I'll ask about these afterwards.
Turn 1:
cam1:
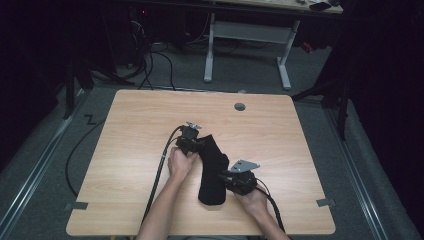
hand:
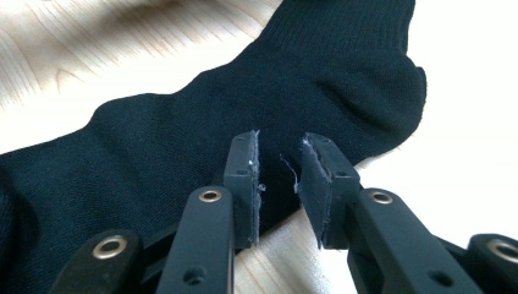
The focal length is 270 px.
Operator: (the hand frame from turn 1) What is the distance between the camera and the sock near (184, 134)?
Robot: 0.107 m or so.
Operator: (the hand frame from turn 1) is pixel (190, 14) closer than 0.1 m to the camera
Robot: no
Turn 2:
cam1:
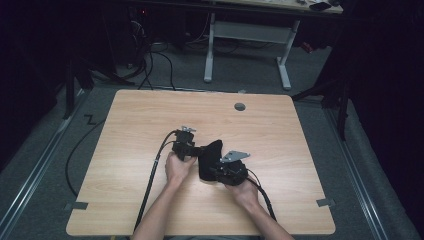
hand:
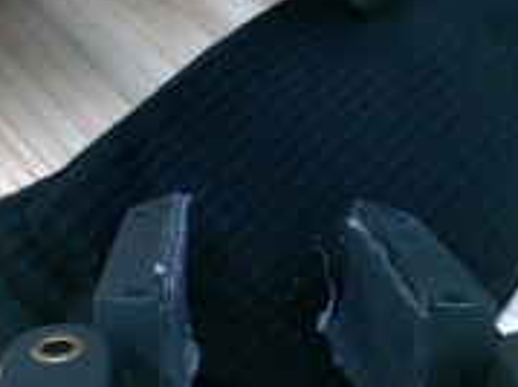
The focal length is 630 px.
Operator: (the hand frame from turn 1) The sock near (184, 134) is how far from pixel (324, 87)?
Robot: Estimated: 0.066 m.
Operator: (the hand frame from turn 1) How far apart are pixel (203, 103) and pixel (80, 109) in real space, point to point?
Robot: They're about 0.067 m apart.
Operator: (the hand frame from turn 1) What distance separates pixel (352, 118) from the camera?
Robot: I'd estimate 0.112 m.
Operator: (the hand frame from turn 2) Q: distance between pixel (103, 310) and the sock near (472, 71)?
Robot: Just about 0.088 m.
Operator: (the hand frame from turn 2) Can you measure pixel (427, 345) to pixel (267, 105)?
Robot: I'd say 0.066 m.
